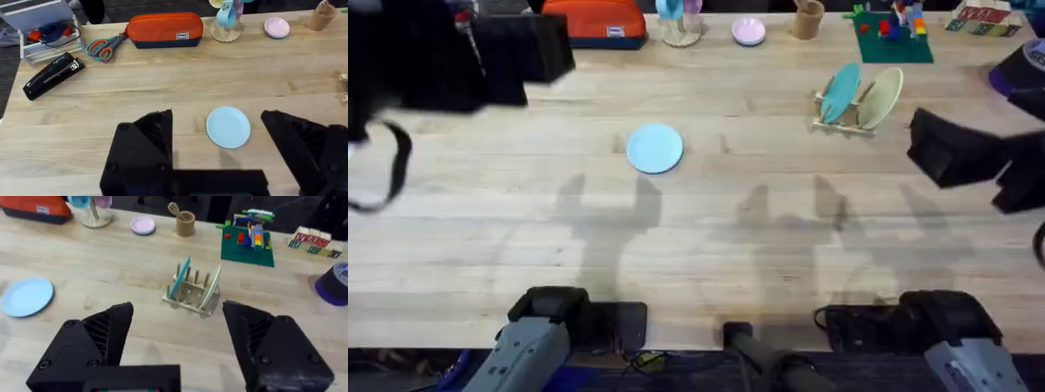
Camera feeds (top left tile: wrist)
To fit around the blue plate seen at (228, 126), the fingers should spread 117 mm.
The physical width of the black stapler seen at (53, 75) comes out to 62 mm.
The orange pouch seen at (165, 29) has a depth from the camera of 591 mm.
